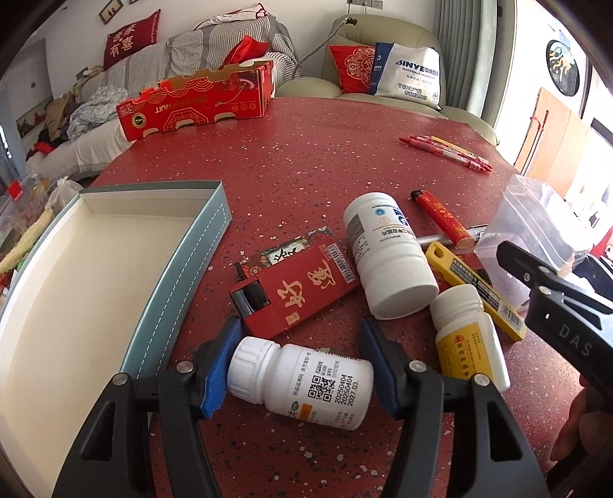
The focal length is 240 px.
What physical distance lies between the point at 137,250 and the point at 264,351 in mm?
137

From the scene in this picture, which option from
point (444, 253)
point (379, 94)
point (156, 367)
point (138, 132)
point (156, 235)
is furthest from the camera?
point (379, 94)

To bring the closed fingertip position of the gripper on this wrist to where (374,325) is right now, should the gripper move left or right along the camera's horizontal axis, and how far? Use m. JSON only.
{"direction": "right", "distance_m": 0.034}

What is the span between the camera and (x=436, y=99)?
0.754 m

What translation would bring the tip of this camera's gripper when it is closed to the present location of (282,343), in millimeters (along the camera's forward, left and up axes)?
(-11, 9, -8)

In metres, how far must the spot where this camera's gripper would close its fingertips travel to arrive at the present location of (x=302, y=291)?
0.021

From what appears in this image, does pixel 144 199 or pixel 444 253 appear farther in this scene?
pixel 144 199

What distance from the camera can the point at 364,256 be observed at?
12.0 cm

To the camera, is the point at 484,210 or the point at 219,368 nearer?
the point at 219,368

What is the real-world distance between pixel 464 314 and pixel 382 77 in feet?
3.619

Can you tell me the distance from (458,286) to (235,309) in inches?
4.94

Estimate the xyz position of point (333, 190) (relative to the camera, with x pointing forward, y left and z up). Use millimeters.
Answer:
(201, -30, 63)

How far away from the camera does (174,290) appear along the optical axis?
0.368ft

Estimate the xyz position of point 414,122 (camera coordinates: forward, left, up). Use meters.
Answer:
(0.355, -0.218, 0.267)

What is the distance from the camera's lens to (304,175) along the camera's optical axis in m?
0.216

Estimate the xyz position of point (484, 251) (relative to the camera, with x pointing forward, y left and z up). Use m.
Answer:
(0.136, -0.137, 0.008)

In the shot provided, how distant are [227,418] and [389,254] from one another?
0.114 metres

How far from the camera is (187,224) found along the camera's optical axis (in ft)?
0.552

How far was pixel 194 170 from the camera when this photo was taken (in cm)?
23.3

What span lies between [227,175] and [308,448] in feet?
0.769

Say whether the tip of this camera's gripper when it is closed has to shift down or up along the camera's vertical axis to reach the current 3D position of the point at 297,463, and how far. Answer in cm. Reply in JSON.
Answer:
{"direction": "down", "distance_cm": 5.9}

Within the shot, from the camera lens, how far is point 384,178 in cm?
21.7

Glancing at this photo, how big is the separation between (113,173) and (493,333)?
45.0cm

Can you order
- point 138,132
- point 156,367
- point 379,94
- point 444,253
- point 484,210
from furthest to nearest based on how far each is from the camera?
point 379,94 > point 138,132 > point 484,210 > point 444,253 > point 156,367

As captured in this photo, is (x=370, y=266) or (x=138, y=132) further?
(x=138, y=132)

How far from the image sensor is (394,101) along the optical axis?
29.82 inches

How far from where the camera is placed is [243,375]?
0.082m
